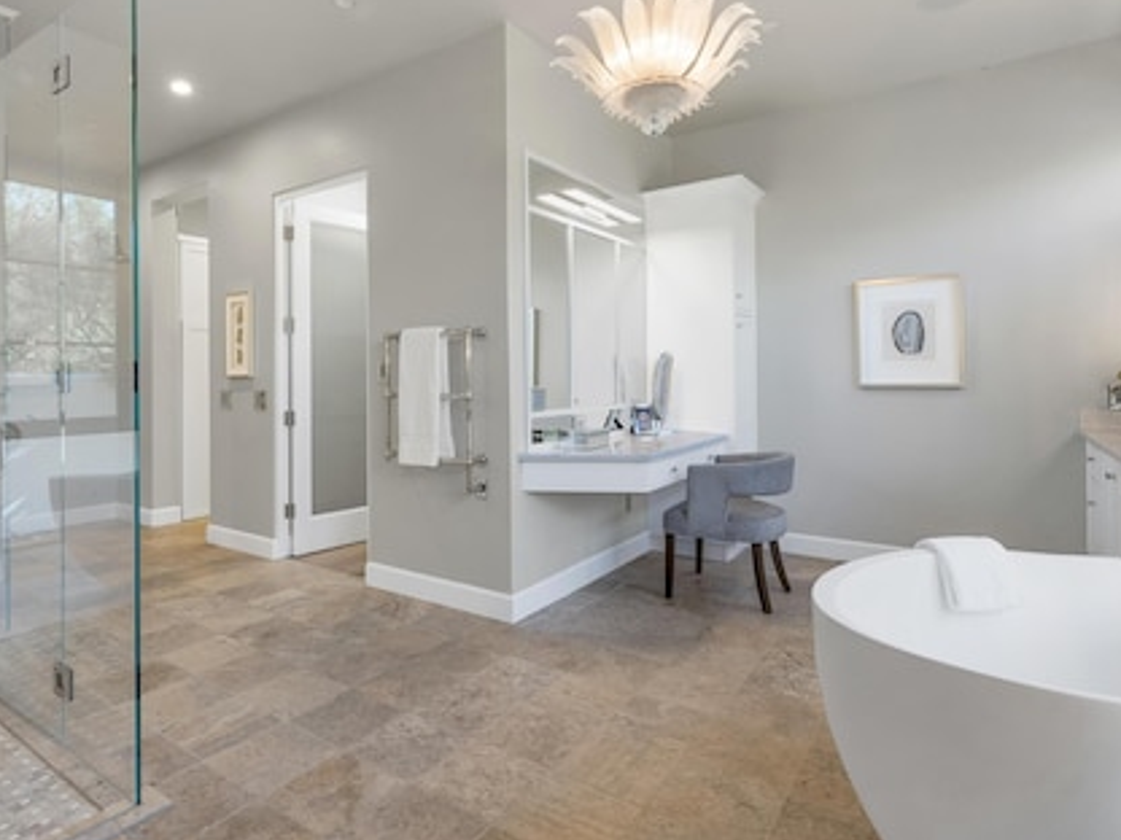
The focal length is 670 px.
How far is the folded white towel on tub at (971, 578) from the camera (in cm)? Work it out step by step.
Endpoints: (917, 548), (1005, 548)
True span: about 25.0 cm
Span in pixels = 1005 - 917 = 88 px
Depth = focal length * true span / span in pixels = 670 * 25.0 / 88 = 190.3 cm
